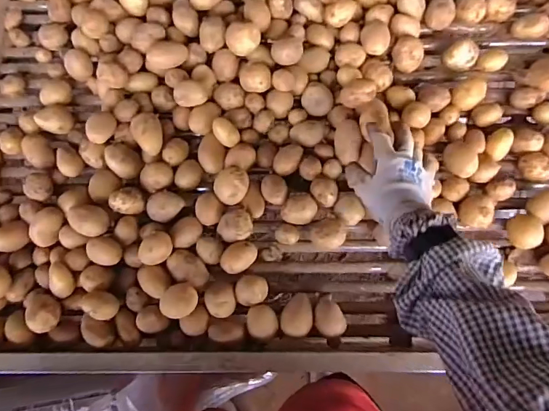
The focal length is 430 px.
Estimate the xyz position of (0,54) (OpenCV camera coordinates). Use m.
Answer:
(-0.504, -0.278, 0.792)

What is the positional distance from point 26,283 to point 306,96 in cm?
50.7

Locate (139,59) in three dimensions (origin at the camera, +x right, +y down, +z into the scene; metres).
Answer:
(-0.221, -0.237, 0.703)

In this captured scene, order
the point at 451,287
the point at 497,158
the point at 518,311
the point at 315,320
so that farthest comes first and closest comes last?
the point at 497,158, the point at 315,320, the point at 451,287, the point at 518,311

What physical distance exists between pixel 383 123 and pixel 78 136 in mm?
473

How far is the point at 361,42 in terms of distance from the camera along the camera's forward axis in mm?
703

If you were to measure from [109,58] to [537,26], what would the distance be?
694 millimetres

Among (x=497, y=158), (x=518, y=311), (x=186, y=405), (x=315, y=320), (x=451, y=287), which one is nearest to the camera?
(x=518, y=311)

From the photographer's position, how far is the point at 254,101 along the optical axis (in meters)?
0.676

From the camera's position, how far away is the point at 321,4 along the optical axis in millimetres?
707

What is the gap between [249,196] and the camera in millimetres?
633

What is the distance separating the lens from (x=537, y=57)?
695 millimetres

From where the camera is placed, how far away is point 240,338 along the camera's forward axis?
59.4 cm

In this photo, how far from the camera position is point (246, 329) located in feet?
1.958

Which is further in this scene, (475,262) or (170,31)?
(170,31)

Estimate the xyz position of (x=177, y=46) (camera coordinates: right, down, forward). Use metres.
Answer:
(-0.153, -0.250, 0.682)

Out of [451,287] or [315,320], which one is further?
[315,320]

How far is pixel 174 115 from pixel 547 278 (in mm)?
617

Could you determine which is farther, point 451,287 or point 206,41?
point 206,41

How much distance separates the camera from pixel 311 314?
1.963 ft

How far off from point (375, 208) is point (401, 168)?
0.059 metres

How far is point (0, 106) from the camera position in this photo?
2.513 feet

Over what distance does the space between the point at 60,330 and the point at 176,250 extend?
0.648 ft
